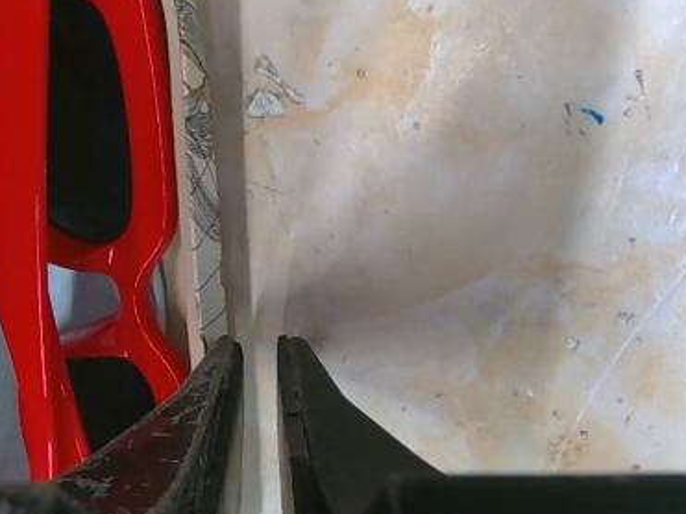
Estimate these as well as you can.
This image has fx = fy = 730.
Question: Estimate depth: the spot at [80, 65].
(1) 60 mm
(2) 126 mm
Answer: 2

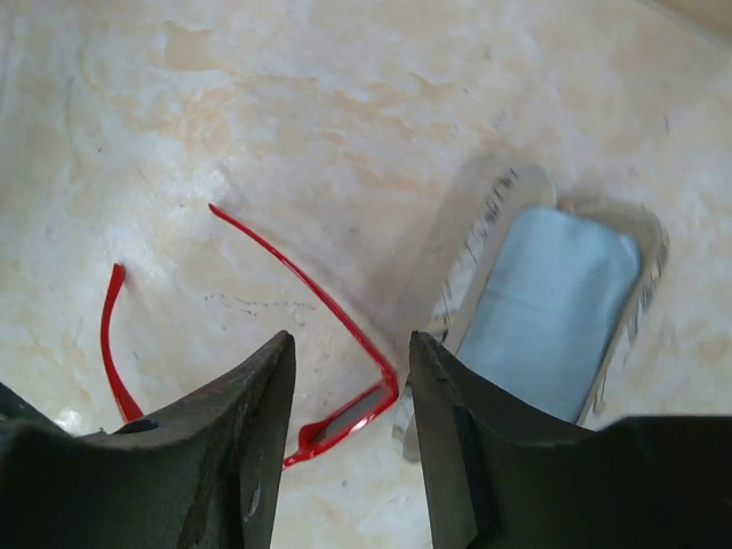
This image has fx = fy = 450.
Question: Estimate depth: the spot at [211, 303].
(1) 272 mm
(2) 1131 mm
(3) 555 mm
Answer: 1

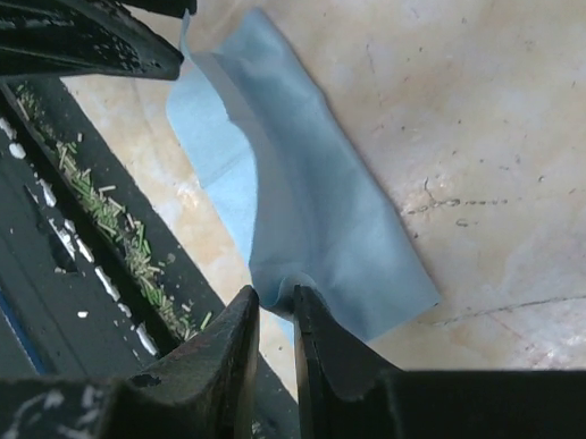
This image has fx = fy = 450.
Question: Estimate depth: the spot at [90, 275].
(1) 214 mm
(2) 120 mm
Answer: 1

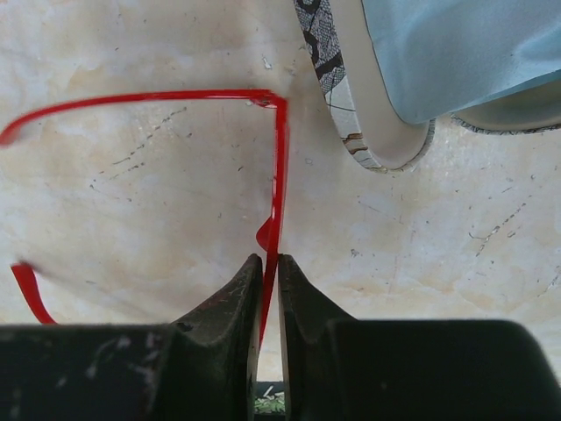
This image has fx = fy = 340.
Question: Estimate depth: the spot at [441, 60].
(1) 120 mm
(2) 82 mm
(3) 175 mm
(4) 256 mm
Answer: 1

